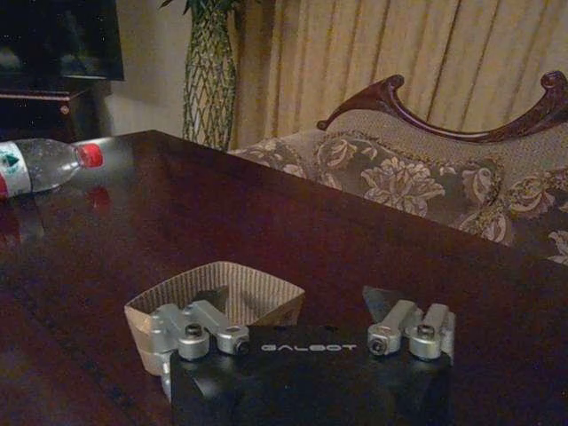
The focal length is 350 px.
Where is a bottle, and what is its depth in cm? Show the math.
Pixel: (34, 164)
Edges: (45, 139), (53, 188)
Span in the image = sqrt((53 - 45)^2 + (188 - 139)^2) = 50 px
Real span: about 5.9 cm
Distance from the camera = focal length * real span / span in the image = 350 * 5.9 / 50 = 41.3 cm
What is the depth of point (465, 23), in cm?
172.6
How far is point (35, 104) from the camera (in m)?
1.913
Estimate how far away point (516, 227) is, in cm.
112.2
